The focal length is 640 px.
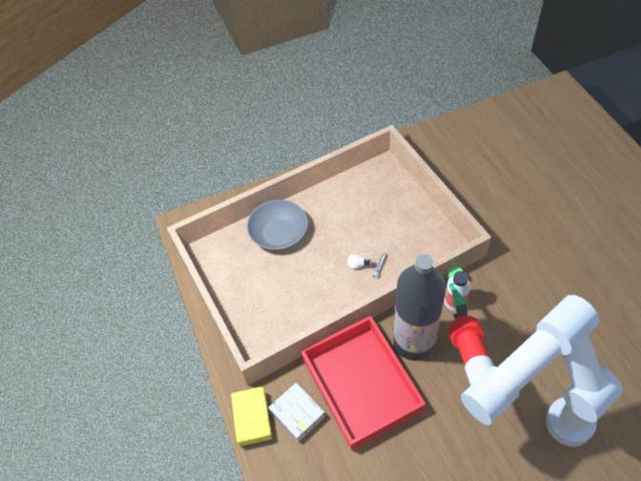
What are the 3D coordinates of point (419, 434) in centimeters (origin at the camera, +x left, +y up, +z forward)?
(-19.0, -37.3, 121.9)

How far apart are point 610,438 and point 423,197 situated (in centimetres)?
66.7

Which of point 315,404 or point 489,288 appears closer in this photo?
point 315,404

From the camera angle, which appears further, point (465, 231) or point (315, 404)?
point (465, 231)

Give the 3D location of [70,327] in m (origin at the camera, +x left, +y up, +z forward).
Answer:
(0.957, -0.334, 2.474)

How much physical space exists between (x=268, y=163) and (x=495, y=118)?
1.395m

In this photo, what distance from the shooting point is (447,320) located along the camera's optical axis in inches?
53.23

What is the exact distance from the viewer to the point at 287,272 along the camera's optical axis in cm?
144.4

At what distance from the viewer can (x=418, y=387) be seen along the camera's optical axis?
1272 mm

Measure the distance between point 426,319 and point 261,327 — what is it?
38.7 centimetres

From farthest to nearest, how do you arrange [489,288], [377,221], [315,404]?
1. [377,221]
2. [489,288]
3. [315,404]

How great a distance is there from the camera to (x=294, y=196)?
5.141ft

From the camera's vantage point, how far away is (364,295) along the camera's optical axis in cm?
139.7

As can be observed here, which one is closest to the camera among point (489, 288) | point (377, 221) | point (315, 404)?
point (315, 404)

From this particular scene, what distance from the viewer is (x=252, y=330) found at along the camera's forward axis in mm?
1367

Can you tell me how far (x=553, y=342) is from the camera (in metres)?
1.000

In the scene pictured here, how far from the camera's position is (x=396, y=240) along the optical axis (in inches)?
58.01

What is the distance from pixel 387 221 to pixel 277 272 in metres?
0.288

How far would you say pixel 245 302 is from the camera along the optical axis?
1408mm

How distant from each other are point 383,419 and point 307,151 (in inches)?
72.52

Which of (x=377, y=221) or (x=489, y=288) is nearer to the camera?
(x=489, y=288)

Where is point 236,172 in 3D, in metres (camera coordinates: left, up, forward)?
(0.377, 0.305, 2.865)

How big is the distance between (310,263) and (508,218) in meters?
0.481
